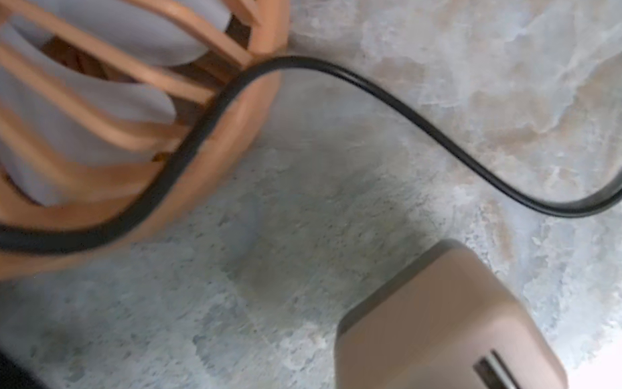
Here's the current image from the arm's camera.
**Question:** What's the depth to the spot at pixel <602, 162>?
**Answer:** about 12.1 centimetres

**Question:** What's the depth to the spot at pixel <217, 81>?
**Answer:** about 11.8 centimetres

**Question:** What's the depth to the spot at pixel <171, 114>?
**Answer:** about 10.4 centimetres

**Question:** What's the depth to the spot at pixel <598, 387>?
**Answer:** about 12.9 centimetres

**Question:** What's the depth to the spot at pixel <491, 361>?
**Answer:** about 7.9 centimetres

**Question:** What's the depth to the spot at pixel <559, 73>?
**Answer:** about 12.0 centimetres

